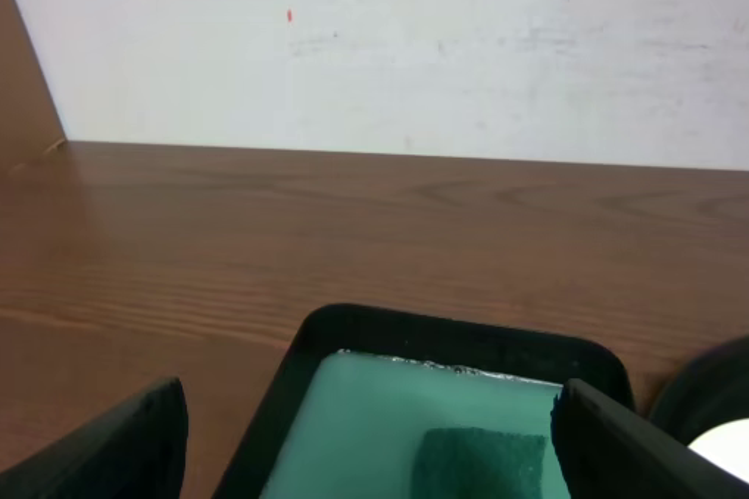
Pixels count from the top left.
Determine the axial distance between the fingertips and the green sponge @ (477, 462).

Roughly 8.7 cm ahead of the tips.

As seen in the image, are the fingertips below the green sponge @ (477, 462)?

No.

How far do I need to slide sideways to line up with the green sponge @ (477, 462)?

About 5.1 cm right, I think.

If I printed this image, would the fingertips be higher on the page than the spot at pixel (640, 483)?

Yes.

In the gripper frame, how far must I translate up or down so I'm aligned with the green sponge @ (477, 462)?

12.7 cm down.

